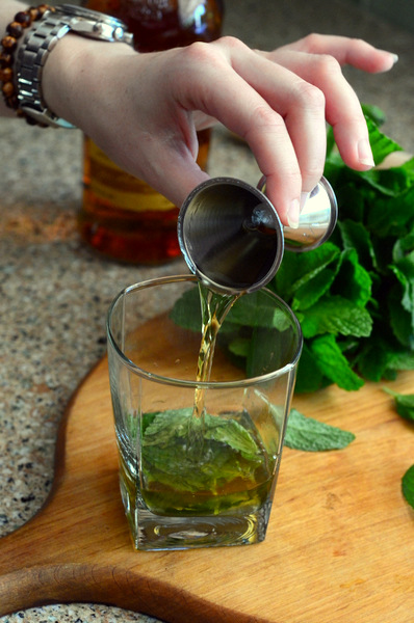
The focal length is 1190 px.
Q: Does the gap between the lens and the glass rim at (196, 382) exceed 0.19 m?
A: yes
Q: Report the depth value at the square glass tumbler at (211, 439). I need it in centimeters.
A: The square glass tumbler at (211, 439) sits about 48.6 cm away.
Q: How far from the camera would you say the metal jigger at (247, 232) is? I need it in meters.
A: About 0.467 m from the camera.
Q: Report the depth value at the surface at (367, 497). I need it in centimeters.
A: Somewhere near 53.7 cm.
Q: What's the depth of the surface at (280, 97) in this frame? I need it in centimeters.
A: Somewhere near 48.4 cm.
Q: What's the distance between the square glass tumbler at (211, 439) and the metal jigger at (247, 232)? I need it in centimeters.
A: 8.7 cm
